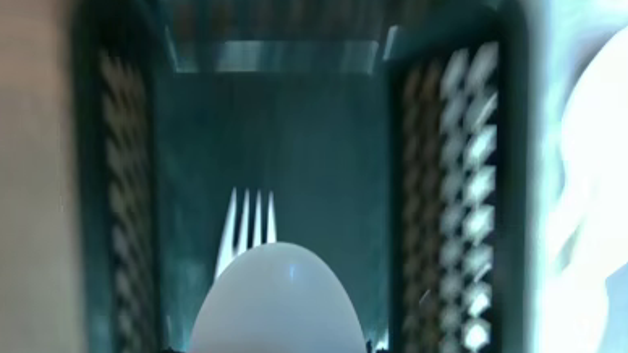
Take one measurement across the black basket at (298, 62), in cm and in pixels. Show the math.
True span ≈ 12.3 cm
Edge pixels: (80, 196), (525, 200)
Span in pixels = sqrt((525 - 80)^2 + (200 - 196)^2) = 445 px
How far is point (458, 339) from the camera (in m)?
0.181
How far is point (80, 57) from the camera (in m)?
0.131
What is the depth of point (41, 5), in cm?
20.6
